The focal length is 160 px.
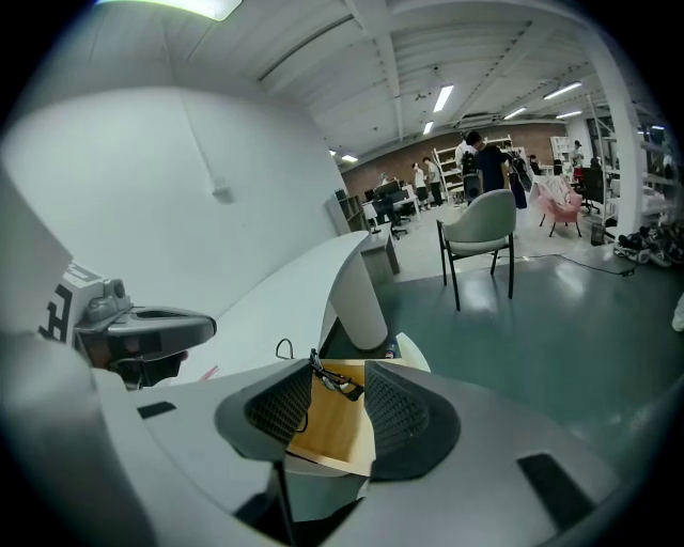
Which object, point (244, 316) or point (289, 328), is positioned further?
point (244, 316)

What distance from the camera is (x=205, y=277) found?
0.608 meters

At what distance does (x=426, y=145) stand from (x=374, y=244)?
5491 millimetres

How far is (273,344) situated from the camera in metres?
0.320

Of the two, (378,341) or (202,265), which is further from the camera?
(378,341)

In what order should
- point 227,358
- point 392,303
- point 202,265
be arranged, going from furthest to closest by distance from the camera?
1. point 392,303
2. point 202,265
3. point 227,358

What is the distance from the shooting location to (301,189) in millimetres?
1309

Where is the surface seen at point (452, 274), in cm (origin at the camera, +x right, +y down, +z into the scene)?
(77.9, -5.4, 96.9)

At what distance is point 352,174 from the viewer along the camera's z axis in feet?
16.671

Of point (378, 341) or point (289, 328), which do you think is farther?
point (378, 341)

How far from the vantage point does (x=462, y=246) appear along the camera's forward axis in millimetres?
855

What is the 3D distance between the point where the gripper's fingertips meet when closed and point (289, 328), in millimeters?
268

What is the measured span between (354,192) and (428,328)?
17.897 feet

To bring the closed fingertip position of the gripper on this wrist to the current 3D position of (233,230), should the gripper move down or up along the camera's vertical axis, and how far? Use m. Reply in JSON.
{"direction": "up", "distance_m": 0.327}

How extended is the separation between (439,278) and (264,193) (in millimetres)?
1657

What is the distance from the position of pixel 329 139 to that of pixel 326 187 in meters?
2.810

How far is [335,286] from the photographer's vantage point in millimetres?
485

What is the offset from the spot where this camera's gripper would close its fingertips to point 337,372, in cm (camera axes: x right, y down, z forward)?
(0.5, 18.5, 28.8)

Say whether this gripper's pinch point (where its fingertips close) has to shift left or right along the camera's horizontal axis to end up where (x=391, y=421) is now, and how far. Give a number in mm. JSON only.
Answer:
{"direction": "right", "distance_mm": 35}

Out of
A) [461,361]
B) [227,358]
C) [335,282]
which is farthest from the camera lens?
[461,361]

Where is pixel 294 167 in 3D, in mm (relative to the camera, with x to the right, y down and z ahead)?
(-390, -1031, 1253)

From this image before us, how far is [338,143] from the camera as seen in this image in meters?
3.601

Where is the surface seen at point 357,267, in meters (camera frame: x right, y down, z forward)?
(0.104, -0.076, 0.862)

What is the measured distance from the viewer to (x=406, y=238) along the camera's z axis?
10.862 ft

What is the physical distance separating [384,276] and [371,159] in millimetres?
5319

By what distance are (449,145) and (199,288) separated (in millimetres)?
7019

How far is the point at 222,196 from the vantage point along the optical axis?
2.300 ft
